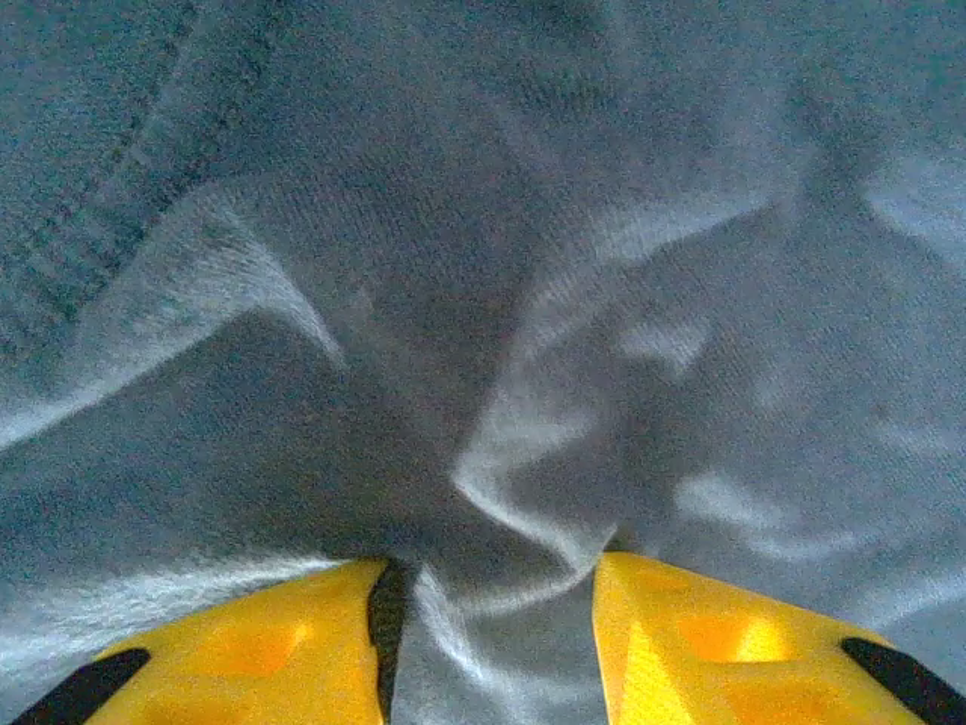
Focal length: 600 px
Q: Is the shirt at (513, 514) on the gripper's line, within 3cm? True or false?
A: True
